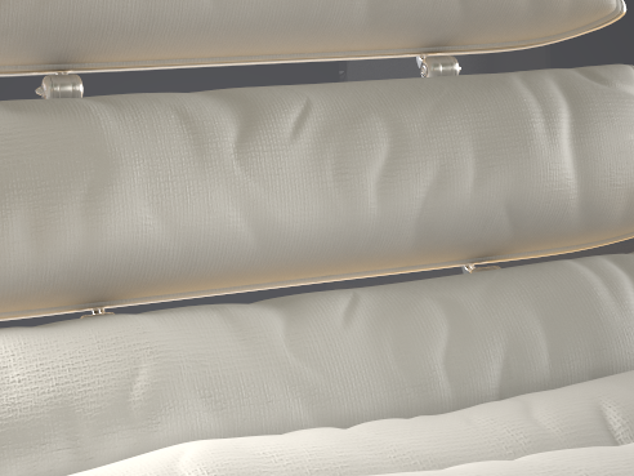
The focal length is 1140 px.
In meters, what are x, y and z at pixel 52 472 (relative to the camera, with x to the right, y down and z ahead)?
(-0.13, 0.12, 0.56)

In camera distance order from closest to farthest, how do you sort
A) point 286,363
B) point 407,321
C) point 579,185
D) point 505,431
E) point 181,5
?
1. point 505,431
2. point 286,363
3. point 407,321
4. point 181,5
5. point 579,185

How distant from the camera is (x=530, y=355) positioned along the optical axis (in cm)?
68

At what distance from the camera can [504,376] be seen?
0.68 meters

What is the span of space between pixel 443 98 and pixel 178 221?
8.0 inches

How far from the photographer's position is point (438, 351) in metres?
0.67

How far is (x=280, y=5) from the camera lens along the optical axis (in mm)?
750

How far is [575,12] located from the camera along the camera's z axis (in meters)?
0.85

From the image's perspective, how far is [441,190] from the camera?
74 cm

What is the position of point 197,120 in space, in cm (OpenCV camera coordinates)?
(-7, -7, 68)

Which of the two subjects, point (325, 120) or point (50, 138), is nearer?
point (50, 138)

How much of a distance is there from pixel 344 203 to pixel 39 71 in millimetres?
218

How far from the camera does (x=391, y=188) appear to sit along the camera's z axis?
72 cm

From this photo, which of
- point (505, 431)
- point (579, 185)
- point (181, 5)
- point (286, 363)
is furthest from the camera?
point (579, 185)

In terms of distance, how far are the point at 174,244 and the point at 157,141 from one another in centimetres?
6

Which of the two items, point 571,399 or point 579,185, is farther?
point 579,185

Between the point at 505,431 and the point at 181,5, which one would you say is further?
the point at 181,5

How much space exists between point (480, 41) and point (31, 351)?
430 mm

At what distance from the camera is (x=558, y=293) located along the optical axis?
0.72 meters

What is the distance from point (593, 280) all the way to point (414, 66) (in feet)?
2.57

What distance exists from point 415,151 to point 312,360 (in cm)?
17

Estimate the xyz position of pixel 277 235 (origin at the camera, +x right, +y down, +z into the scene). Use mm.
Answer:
(-24, -2, 700)

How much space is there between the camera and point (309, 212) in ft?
2.31
